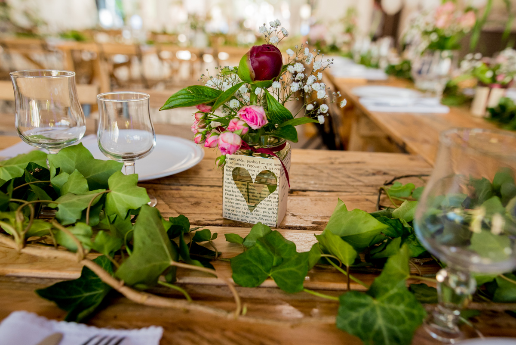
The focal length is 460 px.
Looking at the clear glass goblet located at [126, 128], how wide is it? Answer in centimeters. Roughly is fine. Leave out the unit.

7

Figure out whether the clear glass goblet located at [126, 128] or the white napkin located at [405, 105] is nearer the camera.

clear glass goblet

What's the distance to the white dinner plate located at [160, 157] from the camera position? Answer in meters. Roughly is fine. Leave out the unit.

0.75

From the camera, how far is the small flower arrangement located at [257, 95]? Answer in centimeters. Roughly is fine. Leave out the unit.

51

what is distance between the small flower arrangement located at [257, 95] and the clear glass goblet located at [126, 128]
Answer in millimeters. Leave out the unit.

167

